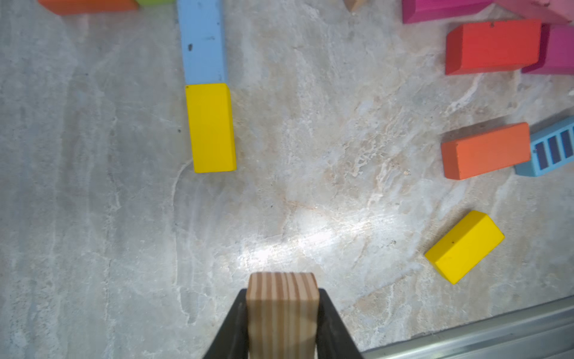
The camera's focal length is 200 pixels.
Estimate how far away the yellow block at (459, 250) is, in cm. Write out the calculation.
Actual size: about 6.0 cm
Edge pixels: (438, 270), (492, 220)
Apparent size = sqrt((492 - 438)^2 + (270 - 220)^2) = 74 px
Depth = focal length * actual size / apparent size = 200 * 6.0 / 74 = 16.2 cm
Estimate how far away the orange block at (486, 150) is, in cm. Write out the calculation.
Actual size: about 3.0 cm
Edge pixels: (482, 133), (492, 171)
Apparent size = sqrt((492 - 482)^2 + (171 - 133)^2) = 39 px
Depth = focal length * actual size / apparent size = 200 * 3.0 / 39 = 15.4 cm
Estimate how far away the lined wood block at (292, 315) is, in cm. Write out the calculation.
Actual size: about 2.7 cm
Edge pixels: (247, 315), (317, 315)
Apparent size = 317 - 247 = 70 px
Depth = focal length * actual size / apparent size = 200 * 2.7 / 70 = 7.7 cm
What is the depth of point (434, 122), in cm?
17.0
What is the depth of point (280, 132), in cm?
16.7
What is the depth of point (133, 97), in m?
0.159
